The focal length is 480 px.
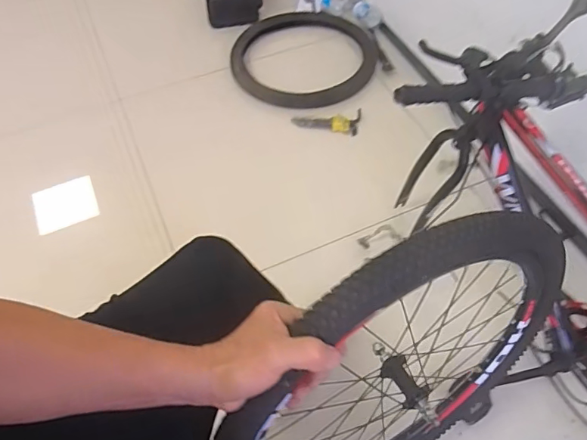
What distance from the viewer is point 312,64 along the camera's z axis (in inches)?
63.24

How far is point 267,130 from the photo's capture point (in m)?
1.518

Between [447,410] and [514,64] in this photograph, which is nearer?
[514,64]

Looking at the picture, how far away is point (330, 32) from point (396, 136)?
0.568 meters

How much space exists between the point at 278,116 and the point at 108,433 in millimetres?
1176

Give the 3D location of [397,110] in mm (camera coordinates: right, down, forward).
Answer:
(311, -321, 1411)

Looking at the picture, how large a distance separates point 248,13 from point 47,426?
62.46 inches

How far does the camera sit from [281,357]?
402mm

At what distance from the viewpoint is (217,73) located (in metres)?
1.648

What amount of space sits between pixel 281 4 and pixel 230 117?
0.620m

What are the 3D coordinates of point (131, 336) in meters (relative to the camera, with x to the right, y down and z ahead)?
(-0.136, 0.100, 0.424)

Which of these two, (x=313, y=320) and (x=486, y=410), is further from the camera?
(x=486, y=410)

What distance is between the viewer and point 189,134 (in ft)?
5.180

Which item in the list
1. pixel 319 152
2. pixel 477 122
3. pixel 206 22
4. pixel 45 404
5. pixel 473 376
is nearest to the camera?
pixel 45 404

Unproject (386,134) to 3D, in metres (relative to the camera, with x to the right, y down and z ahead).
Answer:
(0.276, -0.247, 1.394)

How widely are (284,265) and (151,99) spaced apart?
800mm

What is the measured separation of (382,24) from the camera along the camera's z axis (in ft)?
5.505

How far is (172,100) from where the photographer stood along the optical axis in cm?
162.2

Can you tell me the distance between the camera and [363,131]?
144.0 cm

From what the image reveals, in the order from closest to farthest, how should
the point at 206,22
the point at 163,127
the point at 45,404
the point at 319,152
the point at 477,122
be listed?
the point at 45,404 → the point at 477,122 → the point at 319,152 → the point at 163,127 → the point at 206,22

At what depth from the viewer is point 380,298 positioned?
43.0 centimetres

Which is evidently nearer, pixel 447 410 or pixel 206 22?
pixel 447 410

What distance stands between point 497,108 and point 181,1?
1.588 m
